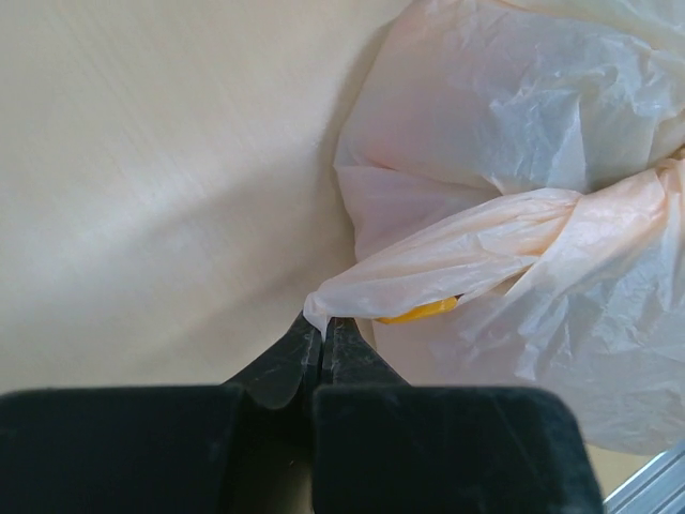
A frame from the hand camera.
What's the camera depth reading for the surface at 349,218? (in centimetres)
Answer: ~23.9 cm
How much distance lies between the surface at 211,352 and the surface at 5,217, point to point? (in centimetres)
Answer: ~11.6 cm
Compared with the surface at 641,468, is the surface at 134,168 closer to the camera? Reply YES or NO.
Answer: YES
